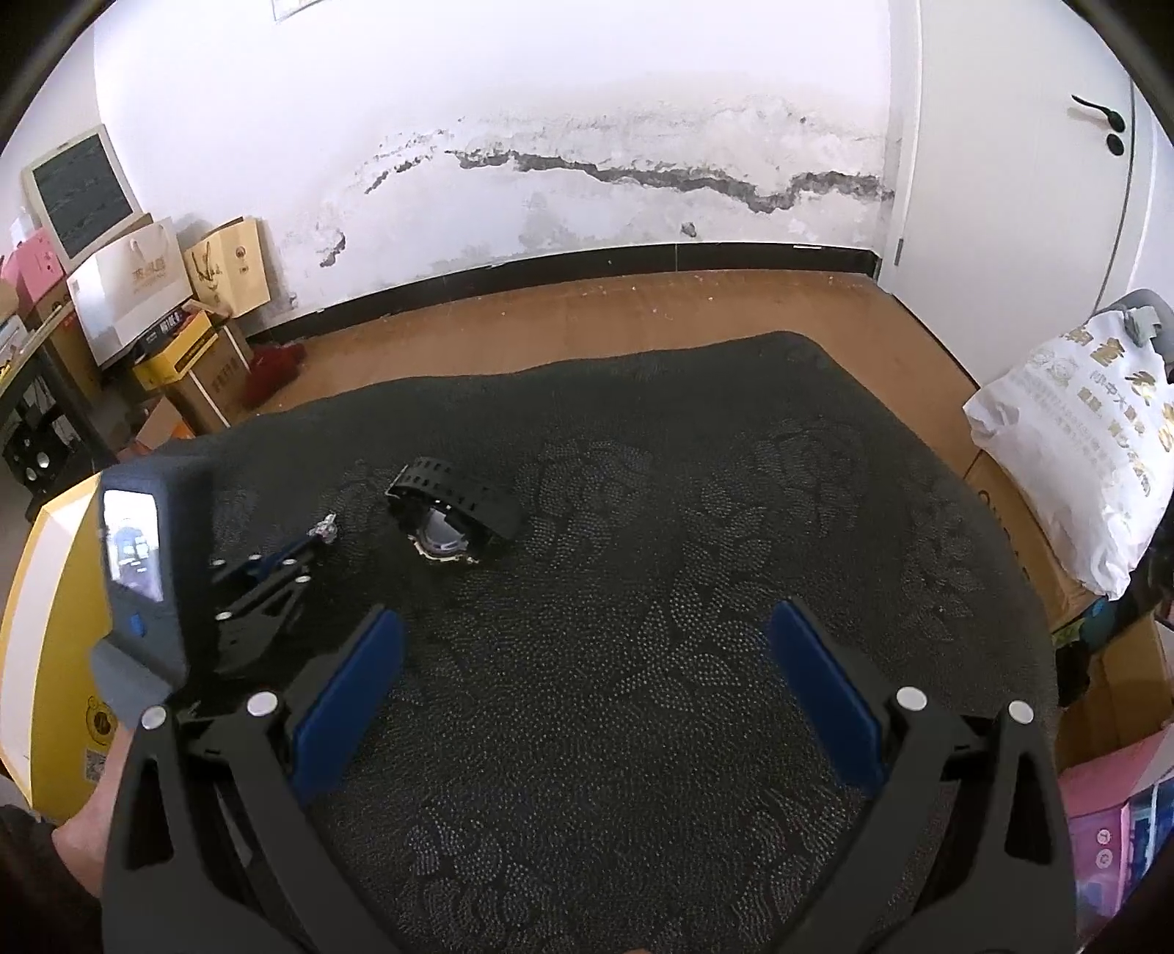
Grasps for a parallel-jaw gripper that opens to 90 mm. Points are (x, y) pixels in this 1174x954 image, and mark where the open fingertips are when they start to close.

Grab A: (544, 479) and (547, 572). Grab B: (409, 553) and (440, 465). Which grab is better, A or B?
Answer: B

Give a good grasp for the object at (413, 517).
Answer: [[444, 575], [462, 459]]

